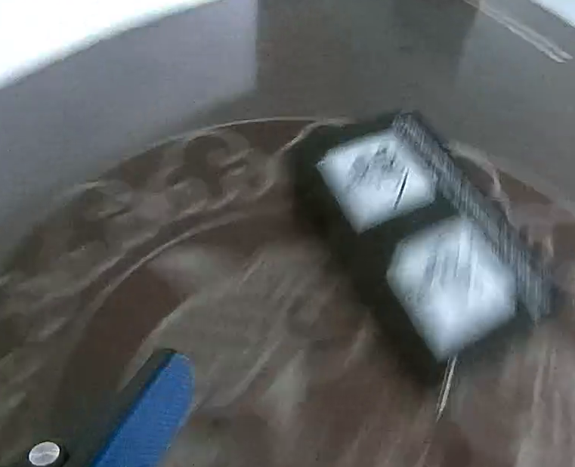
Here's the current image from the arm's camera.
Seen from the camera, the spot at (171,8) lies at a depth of 27.9 centimeters.
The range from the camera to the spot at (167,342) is 15.4 centimeters.
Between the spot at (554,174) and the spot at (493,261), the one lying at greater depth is the spot at (554,174).
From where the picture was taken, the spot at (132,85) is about 23.2 centimeters away.
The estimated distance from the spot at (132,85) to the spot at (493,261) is 19.9 centimeters.
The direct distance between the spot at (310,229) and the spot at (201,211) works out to 4.4 centimeters.
